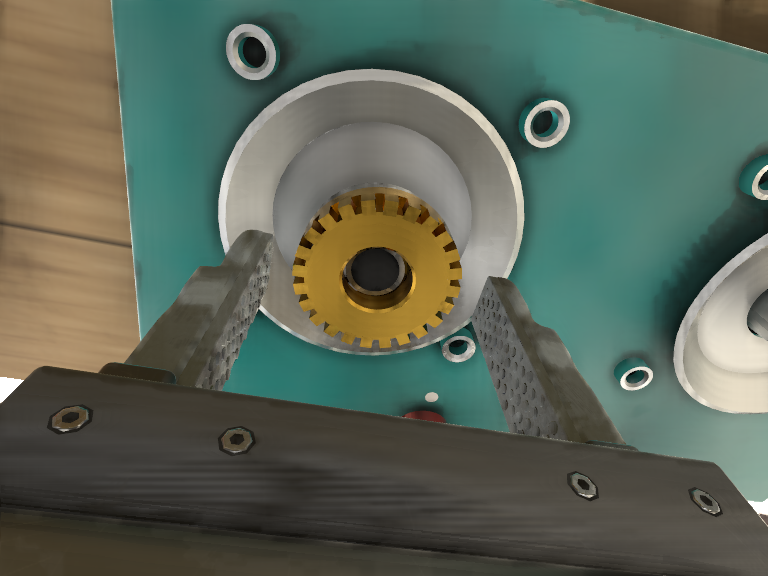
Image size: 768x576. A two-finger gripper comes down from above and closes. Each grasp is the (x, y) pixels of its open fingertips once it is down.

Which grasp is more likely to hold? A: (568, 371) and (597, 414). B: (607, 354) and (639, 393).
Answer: B

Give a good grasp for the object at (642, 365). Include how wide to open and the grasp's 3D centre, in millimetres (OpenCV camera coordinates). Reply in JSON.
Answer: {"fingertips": [[624, 334], [637, 403]], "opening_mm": 57, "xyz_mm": [144, 48, 247]}

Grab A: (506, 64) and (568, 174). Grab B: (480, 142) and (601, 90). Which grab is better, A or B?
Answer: A

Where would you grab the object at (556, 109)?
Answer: [[518, 71], [561, 167]]

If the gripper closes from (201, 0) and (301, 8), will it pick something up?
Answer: No

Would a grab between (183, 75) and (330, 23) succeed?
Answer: Yes

